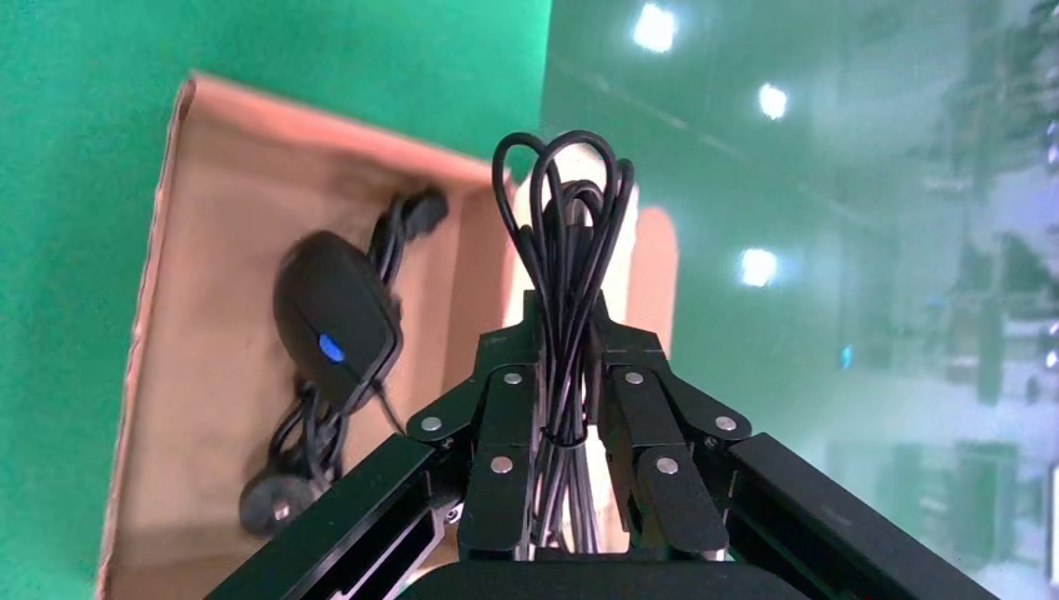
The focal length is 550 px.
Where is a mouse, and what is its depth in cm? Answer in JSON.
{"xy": [336, 313], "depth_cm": 26.3}
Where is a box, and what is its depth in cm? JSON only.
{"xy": [277, 171], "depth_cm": 28.9}
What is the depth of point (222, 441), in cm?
27.3
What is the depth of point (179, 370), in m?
0.26
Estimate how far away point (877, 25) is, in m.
2.04
